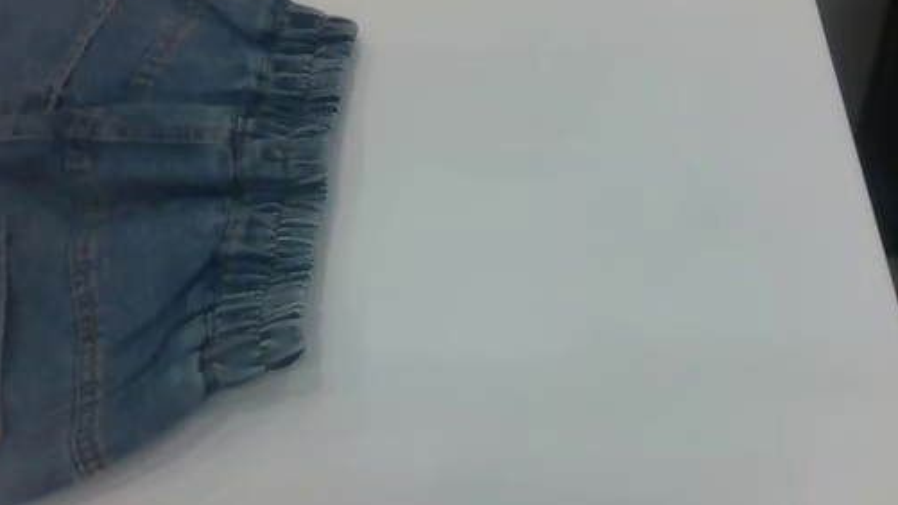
the waistband depth (from camera):
496 mm.
width of the waistband in scene:
39 mm.
